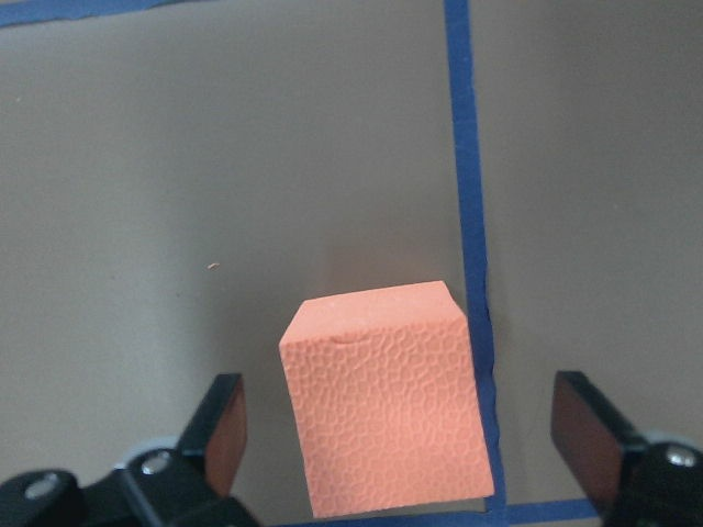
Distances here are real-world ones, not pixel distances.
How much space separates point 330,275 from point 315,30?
0.101 m

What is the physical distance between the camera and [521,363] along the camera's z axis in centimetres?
21.2

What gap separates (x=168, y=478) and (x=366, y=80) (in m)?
0.167

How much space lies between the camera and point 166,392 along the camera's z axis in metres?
0.215

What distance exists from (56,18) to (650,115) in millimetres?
248

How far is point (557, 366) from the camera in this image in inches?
8.35

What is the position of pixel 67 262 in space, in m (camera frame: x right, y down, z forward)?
(-0.121, -0.001, 0.214)

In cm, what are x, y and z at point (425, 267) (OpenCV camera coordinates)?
(3.0, 0.1, 21.1)

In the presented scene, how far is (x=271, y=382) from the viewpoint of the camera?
214 mm

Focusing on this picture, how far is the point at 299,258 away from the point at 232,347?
4.7 cm

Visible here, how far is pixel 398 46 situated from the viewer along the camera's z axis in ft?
0.681

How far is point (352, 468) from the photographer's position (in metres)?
0.155

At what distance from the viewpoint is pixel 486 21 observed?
206 mm

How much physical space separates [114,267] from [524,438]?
186 millimetres

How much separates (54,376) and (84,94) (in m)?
0.120

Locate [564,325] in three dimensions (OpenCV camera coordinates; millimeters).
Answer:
(87, 25, 211)

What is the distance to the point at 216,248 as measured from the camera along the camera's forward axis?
21.3cm

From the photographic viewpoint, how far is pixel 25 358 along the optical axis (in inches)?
8.50
